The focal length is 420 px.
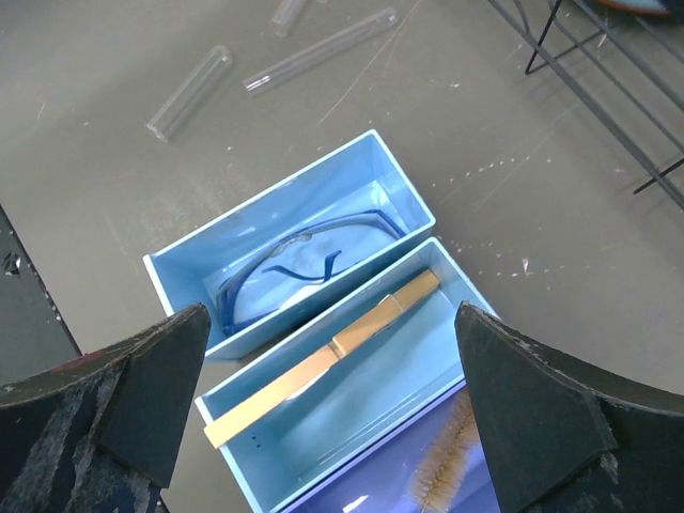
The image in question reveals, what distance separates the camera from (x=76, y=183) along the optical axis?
1.203 feet

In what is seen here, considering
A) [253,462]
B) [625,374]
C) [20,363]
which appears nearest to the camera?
[253,462]

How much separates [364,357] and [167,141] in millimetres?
252

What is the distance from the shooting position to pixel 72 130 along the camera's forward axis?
38.0cm

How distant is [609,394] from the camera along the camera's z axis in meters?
0.073

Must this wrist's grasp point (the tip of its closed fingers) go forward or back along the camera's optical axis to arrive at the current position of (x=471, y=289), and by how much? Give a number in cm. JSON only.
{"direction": "forward", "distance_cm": 8.5}

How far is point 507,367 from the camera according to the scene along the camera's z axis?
10.6cm

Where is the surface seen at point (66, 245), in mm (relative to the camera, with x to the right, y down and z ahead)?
(-234, -13, 353)

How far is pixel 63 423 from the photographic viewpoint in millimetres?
71

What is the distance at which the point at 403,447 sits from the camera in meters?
0.282

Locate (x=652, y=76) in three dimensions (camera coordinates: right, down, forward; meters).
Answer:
(0.244, -0.144, 0.325)

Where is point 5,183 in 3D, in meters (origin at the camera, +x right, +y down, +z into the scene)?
(-0.304, -0.070, 0.374)

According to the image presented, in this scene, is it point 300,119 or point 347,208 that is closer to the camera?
point 347,208

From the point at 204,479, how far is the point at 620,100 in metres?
0.427

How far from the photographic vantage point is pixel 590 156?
1.056 feet

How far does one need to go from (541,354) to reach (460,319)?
1.96 inches

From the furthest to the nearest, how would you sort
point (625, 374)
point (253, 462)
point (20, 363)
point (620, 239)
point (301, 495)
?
point (20, 363)
point (620, 239)
point (625, 374)
point (253, 462)
point (301, 495)

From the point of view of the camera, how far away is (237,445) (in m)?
0.239

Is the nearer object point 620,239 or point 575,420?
point 575,420

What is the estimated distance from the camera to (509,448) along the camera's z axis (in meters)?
0.105

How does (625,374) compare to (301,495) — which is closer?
(301,495)

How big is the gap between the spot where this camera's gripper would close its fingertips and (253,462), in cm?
14.4

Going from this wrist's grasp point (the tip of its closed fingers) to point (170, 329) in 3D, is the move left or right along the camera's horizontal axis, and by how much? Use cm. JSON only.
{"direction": "left", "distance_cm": 4.4}

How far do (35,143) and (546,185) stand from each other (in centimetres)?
44.7

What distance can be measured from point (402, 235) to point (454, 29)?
19.8 centimetres

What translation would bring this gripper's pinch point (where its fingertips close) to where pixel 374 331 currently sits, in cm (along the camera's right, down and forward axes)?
(2.4, 2.5, 11.6)

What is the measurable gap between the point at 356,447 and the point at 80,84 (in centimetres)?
40.5
